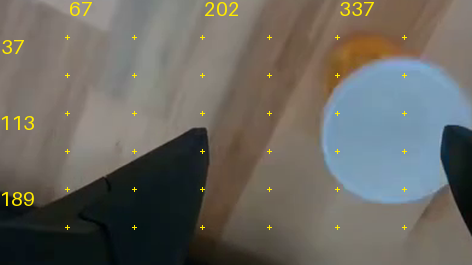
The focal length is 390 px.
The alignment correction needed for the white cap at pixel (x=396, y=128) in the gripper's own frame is 0.8 in right and 0.1 in up.
